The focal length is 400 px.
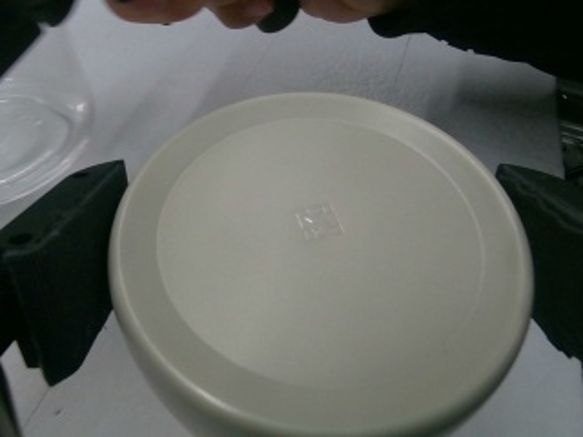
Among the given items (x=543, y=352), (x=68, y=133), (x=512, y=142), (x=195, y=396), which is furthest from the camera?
(x=512, y=142)

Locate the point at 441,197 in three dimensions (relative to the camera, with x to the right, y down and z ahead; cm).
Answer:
(3.0, -0.4, 8.1)

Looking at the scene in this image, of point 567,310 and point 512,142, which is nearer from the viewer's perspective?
point 567,310

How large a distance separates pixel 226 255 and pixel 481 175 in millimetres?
55

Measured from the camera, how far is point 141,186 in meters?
0.080

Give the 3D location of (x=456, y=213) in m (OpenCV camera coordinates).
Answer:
(0.032, -0.001, 0.078)

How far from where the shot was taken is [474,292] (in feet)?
0.228

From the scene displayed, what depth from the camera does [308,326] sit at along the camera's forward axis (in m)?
0.067

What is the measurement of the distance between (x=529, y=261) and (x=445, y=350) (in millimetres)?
24

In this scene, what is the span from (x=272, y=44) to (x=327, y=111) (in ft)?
0.692

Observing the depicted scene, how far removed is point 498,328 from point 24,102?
268 mm

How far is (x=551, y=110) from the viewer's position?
262 mm

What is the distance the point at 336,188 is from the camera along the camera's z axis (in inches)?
3.24

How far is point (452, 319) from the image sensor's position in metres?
0.067

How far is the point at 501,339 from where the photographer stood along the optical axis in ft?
0.209

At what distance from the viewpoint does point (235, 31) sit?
11.19 inches

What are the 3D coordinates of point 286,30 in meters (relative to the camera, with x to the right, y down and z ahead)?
(-0.004, -0.139, 0.290)

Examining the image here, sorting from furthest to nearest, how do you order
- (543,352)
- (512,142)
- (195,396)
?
1. (512,142)
2. (543,352)
3. (195,396)

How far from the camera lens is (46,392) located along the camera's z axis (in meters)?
0.148

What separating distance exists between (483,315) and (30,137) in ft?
0.783

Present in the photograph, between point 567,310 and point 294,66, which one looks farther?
point 294,66

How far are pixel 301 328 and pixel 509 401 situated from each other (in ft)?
0.445

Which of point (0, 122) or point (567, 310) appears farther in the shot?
point (0, 122)
